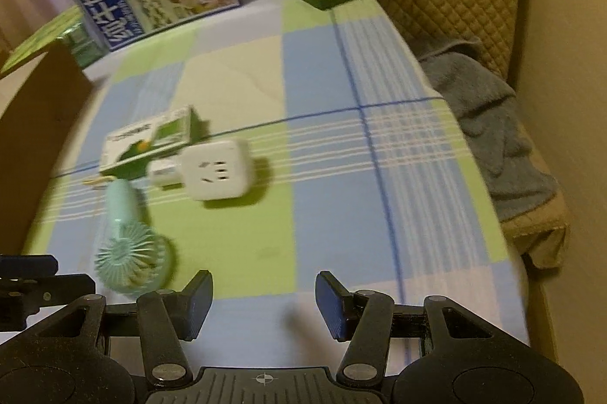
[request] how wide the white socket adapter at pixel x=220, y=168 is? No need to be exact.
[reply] The width of the white socket adapter at pixel x=220, y=168 is 5 cm.
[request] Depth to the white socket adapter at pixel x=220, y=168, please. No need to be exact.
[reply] From where the picture was taken, the white socket adapter at pixel x=220, y=168 is about 27 cm away.
